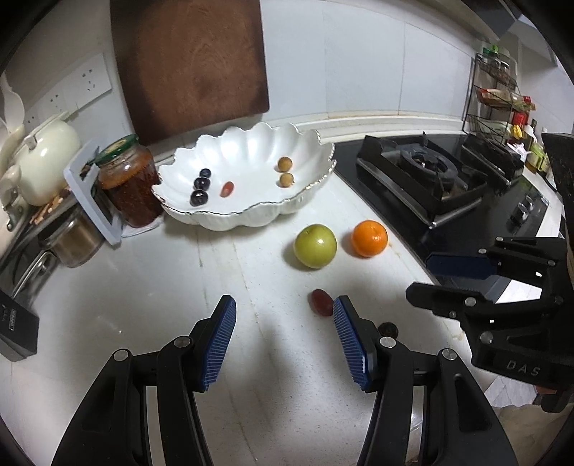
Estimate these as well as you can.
Query: In image terms, which way, left or right, should the gripper shift to go from the green apple over to the jar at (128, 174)?
A: right B: left
Result: B
Query: Does a push to the right in the image carry the green apple toward or away from the jar?
A: toward B: away from
Result: B
